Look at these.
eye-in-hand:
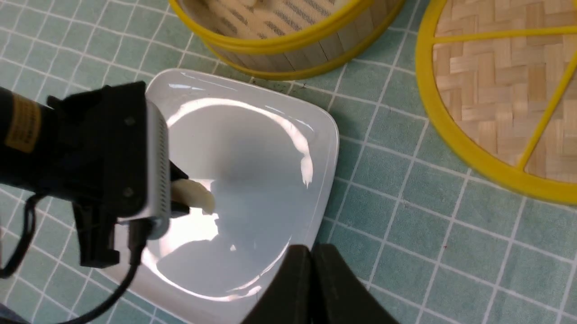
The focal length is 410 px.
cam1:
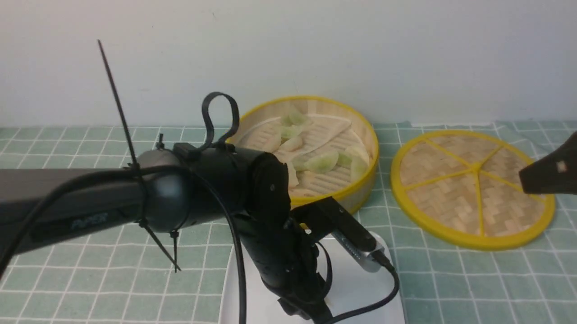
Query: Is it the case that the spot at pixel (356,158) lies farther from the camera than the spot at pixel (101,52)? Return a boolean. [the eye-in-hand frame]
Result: False
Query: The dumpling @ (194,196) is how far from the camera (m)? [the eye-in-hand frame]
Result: Around 0.389 m.
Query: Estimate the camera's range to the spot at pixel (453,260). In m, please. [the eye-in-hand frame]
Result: Around 0.346 m.
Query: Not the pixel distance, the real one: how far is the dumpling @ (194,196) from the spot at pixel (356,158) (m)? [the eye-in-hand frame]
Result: Around 0.159 m.
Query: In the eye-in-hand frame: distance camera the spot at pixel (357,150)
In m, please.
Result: Around 0.391 m.
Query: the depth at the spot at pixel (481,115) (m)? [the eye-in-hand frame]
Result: Around 0.345 m.
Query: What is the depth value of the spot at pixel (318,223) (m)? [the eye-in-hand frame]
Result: Around 0.369 m.
